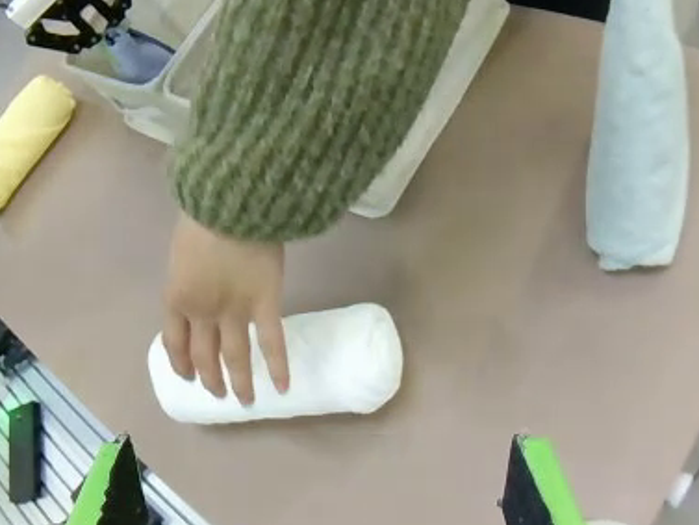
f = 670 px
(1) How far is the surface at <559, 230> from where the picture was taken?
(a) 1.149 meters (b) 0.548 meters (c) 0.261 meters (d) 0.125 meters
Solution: b
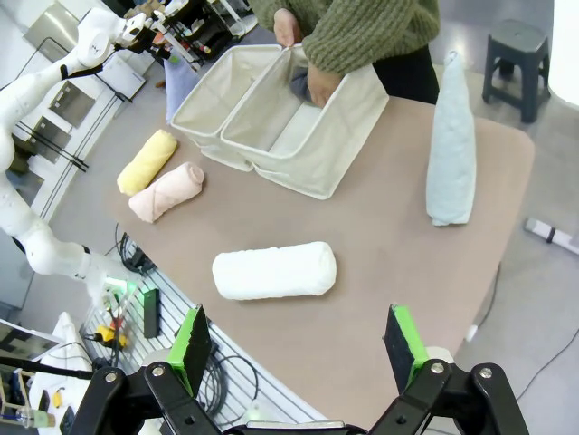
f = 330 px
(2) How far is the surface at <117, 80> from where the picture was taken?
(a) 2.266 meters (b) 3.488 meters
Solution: b
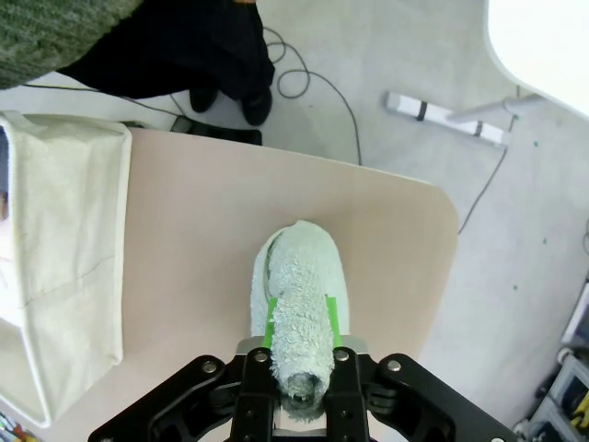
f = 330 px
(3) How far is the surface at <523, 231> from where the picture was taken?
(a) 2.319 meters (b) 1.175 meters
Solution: b
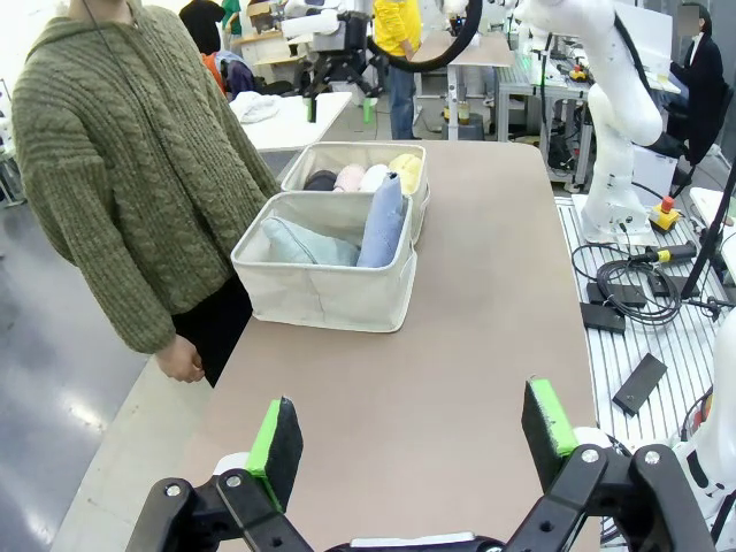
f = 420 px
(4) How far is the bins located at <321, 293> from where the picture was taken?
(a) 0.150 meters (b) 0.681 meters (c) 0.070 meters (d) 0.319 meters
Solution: b
